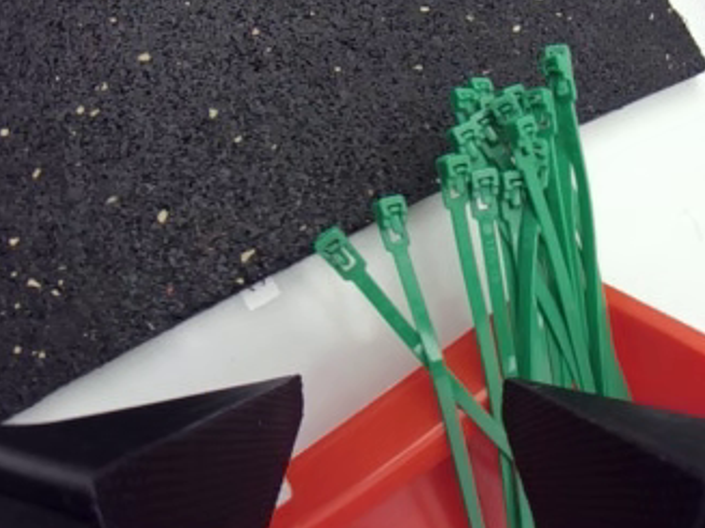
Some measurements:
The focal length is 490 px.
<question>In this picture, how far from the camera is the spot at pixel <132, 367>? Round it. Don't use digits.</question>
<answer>seven inches</answer>
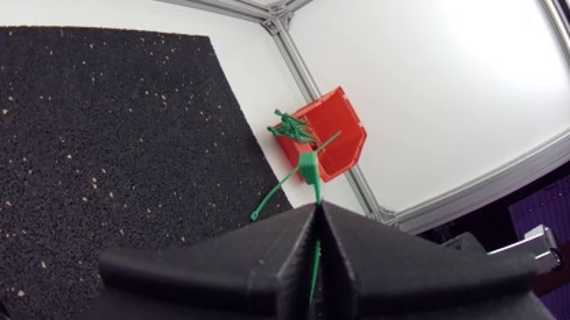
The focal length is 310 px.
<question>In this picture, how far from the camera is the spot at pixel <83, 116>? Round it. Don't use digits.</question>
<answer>eleven inches</answer>
